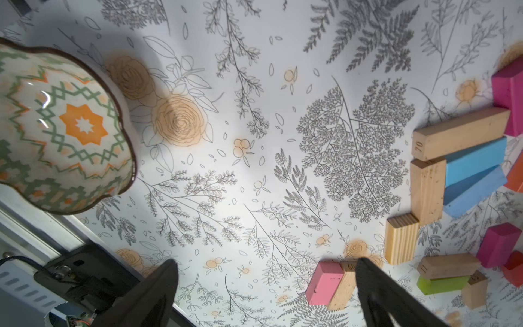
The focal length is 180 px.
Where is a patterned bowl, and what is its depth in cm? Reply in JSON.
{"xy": [65, 127], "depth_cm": 13.1}
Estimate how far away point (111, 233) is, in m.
0.184
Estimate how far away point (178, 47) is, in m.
0.128
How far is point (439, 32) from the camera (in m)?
0.141
